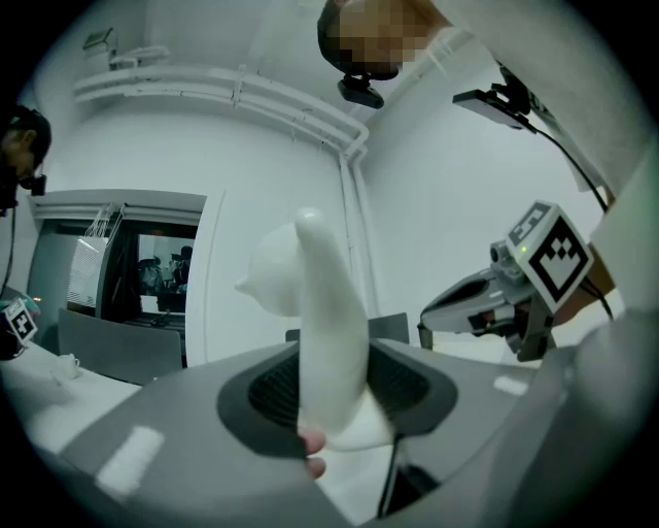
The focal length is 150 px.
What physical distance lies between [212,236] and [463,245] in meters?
1.520

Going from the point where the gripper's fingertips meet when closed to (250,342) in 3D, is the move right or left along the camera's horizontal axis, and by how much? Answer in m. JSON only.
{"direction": "left", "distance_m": 0.446}

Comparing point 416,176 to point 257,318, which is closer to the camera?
point 257,318

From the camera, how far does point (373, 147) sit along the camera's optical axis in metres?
1.646

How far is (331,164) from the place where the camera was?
59.18 inches

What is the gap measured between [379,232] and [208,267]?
1347mm

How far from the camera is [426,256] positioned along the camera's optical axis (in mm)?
1037

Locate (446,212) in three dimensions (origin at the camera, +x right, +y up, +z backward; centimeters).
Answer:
(80.5, 37.3, -94.8)

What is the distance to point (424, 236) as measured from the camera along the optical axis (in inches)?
42.02

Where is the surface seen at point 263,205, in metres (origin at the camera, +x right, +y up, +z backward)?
(-0.480, 0.400, -0.962)

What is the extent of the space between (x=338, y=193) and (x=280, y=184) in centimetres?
56.0

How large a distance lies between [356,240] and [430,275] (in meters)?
0.614

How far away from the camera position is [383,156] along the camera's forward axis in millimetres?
1499

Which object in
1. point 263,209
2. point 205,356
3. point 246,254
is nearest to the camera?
point 205,356

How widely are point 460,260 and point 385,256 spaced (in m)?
0.607

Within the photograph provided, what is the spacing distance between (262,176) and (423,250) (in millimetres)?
1324

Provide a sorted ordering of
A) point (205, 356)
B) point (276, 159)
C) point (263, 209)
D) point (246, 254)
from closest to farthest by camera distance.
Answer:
point (205, 356), point (246, 254), point (263, 209), point (276, 159)

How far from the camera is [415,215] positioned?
1.147 m

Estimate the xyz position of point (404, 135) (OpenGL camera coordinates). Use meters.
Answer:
(0.740, 1.370, -1.287)

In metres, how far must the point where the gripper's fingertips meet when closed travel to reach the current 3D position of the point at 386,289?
1.228

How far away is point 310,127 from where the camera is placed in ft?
4.283

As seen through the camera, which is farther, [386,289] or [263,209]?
[386,289]

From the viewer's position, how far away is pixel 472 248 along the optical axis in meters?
0.793

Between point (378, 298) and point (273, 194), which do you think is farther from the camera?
point (378, 298)

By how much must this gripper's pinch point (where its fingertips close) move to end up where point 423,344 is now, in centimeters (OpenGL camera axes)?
(47.3, -37.8, -60.7)

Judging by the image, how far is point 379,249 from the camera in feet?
4.535

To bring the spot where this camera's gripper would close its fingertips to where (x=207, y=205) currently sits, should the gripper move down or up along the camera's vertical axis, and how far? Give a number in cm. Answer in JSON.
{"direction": "up", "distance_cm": 40.5}
